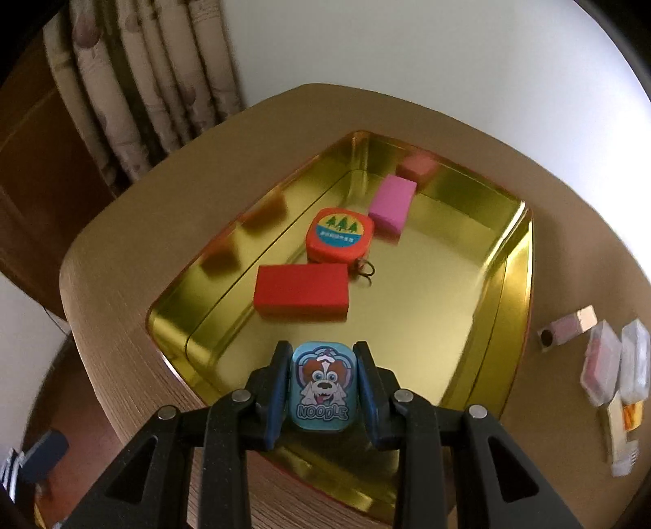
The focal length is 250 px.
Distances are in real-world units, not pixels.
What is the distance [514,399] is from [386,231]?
0.157 metres

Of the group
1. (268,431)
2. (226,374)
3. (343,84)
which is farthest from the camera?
(343,84)

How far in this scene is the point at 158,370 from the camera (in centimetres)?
13.8

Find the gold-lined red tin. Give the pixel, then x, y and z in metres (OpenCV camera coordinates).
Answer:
(509, 260), at (0.152, -0.017, 0.162)

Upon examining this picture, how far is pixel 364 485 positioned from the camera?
0.327ft

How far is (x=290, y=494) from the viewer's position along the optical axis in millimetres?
99

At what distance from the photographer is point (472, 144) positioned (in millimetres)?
270

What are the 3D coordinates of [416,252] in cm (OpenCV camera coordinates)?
(6.9, -2.1, 17.5)

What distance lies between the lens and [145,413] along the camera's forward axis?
12.1 cm

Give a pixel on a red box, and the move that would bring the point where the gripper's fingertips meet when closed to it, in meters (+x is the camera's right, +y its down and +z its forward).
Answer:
(302, 290), offset (-0.013, -0.031, 0.019)

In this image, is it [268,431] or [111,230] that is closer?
[268,431]

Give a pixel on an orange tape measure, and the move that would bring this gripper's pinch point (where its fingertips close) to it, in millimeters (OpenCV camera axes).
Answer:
(340, 235), offset (11, -67, 37)

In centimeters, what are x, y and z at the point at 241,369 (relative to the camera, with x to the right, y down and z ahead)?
(-4.9, 5.3, 13.9)

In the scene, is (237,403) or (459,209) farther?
(459,209)

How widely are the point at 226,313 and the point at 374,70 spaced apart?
0.503 metres

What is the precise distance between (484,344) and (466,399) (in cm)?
3.9

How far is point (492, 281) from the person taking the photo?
15.8 cm

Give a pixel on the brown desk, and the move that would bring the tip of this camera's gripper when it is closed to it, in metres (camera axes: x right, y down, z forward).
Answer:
(171, 195), offset (-0.177, -0.136, 0.111)

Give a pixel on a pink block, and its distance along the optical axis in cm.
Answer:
(393,199), 18.6 cm

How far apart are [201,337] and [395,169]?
21.7 cm

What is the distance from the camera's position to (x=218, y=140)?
0.989 ft

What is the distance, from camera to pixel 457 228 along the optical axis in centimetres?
18.5
